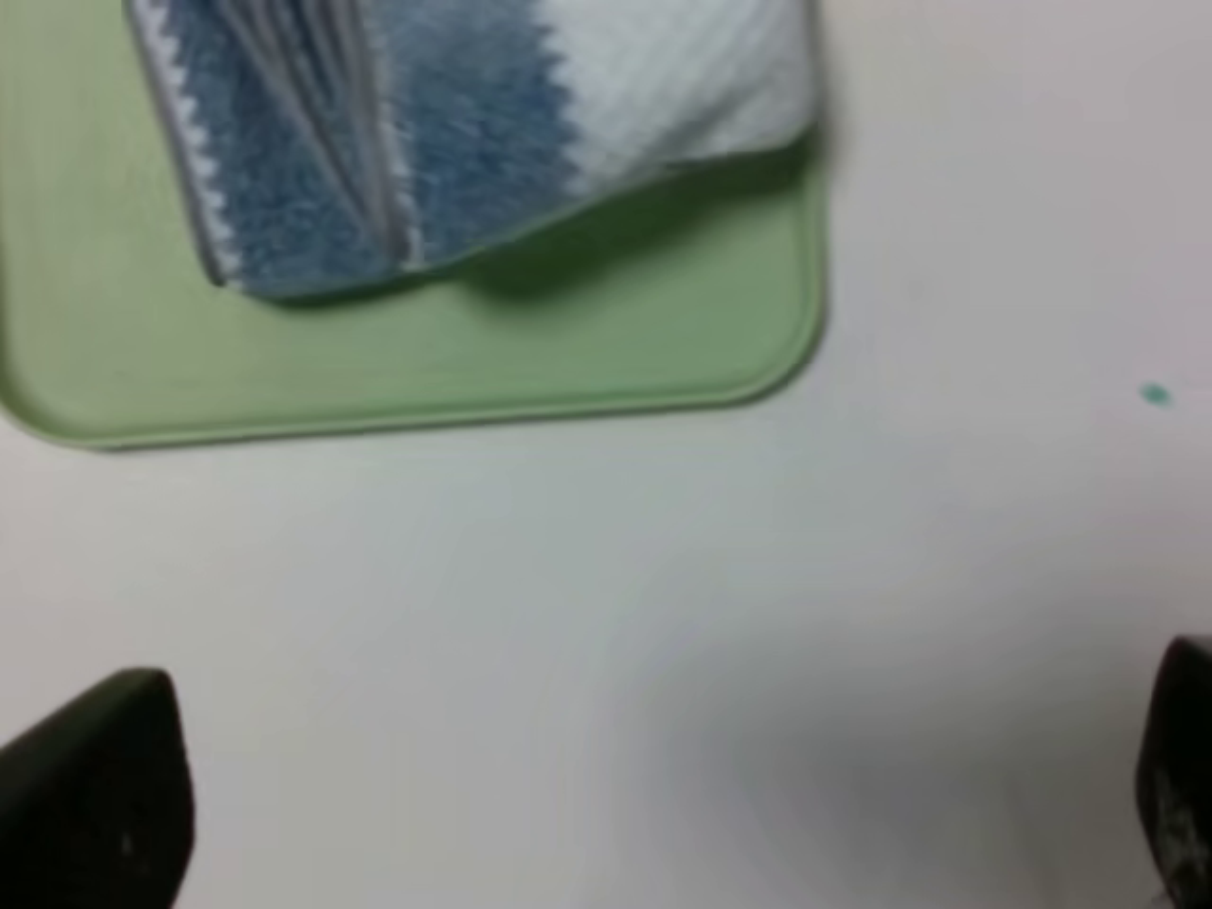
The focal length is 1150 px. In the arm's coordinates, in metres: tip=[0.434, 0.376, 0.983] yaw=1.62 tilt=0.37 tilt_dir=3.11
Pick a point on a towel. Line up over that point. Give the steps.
Towel: pixel (364, 142)
Where the gripper would land: (598, 526)
Error right in the image ~ -0.065 m
Error up in the image ~ 0.110 m
Image right, in the arm's axes = (cos(yaw), sin(yaw)) = (cos(1.62), sin(1.62)) = (-0.049, 0.999)
Image up, in the arm's axes = (-sin(yaw), cos(yaw)) = (-0.999, -0.049)
Move = error right * image right + error up * image up = -0.065 * (-0.049, 0.999) + 0.110 * (-0.999, -0.049) = (-0.107, -0.070) m
Goal = tip + move = (0.434, 0.376) + (-0.107, -0.070) = (0.327, 0.306) m
Length of the move = sqrt((-0.107)**2 + (-0.070)**2) = 0.128 m
Lined up before the move (within 0.02 m)? 0.128 >= 0.02, so no
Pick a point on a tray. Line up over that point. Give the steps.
Tray: pixel (675, 298)
Where the gripper would land: (598, 526)
Error right in the image ~ 0.025 m
Error up in the image ~ 0.074 m
Image right, in the arm's axes = (cos(yaw), sin(yaw)) = (cos(1.62), sin(1.62)) = (-0.049, 0.999)
Image up, in the arm's axes = (-sin(yaw), cos(yaw)) = (-0.999, -0.049)
Move = error right * image right + error up * image up = 0.025 * (-0.049, 0.999) + 0.074 * (-0.999, -0.049) = (-0.075, 0.021) m
Goal = tip + move = (0.434, 0.376) + (-0.075, 0.021) = (0.359, 0.397) m
Length of the move = sqrt((-0.075)**2 + 0.021**2) = 0.078 m
Lined up before the move (within 0.02 m)? 0.078 >= 0.02, so no
